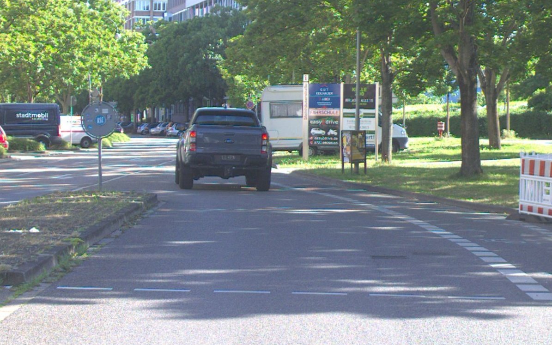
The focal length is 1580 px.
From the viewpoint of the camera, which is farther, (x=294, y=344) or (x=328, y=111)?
(x=328, y=111)

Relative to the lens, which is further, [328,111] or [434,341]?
[328,111]

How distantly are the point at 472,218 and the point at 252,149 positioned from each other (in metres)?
9.76

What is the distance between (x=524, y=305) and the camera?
13.4m

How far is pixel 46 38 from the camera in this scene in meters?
77.3

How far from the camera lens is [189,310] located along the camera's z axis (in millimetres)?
12599

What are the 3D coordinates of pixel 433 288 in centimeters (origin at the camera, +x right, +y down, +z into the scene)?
(145, 106, 1456)

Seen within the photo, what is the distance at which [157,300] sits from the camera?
13278 mm

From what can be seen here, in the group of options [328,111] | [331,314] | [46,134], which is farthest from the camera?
[46,134]

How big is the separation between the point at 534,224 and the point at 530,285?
879 centimetres

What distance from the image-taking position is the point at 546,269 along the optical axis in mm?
16502

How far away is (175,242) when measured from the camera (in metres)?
19.0

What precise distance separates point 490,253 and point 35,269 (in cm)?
614

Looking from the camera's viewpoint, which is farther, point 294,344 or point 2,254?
point 2,254

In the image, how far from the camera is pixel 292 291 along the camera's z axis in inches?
551

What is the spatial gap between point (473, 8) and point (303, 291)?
24888 millimetres

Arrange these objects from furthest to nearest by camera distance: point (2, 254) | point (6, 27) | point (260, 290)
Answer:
point (6, 27), point (2, 254), point (260, 290)

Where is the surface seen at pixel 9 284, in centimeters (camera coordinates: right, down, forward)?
(-232, 97, 1391)

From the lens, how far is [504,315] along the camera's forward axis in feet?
41.7

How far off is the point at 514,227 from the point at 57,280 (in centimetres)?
979

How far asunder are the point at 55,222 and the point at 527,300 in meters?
7.26

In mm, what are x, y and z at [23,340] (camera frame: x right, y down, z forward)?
(-1704, 1126, 10794)

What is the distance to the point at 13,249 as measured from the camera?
15.9 m
